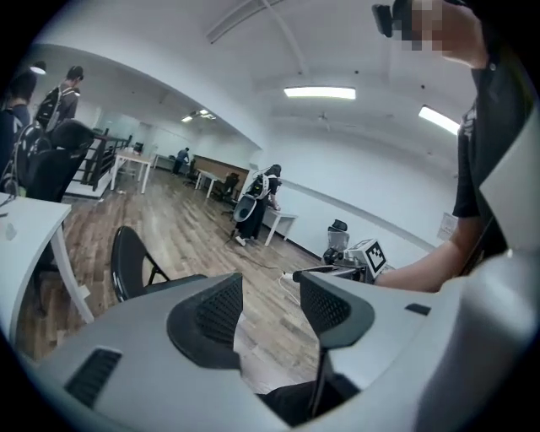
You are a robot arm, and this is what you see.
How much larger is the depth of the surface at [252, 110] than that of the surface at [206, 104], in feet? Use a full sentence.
Taking the surface at [206, 104] as the reference, the surface at [252, 110] is farther away by 2.8 feet.
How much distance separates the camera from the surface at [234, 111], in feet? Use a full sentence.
The estimated depth of the surface at [234, 111] from the camera is 8.0 feet.
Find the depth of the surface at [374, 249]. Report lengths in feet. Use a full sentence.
From the viewpoint of this photo, the surface at [374, 249] is 0.7 feet away.
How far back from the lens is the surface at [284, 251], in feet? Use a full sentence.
The surface at [284, 251] sits 8.8 feet from the camera.
